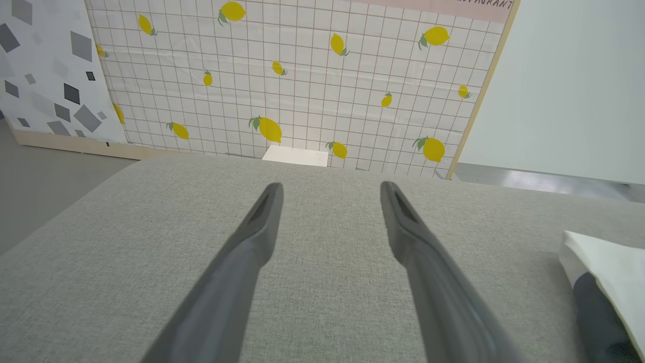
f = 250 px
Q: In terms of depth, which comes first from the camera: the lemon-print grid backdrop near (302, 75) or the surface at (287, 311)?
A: The surface at (287, 311).
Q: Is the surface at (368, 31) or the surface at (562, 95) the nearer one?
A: The surface at (368, 31).
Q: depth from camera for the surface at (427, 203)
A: ~32.2 centimeters.
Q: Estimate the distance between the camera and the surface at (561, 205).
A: ~34.9 centimeters.
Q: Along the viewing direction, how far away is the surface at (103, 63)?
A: ~78.1 centimeters.
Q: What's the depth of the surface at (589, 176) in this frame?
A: ~103.6 centimeters.
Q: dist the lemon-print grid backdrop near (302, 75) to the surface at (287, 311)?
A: ~70.6 centimeters.
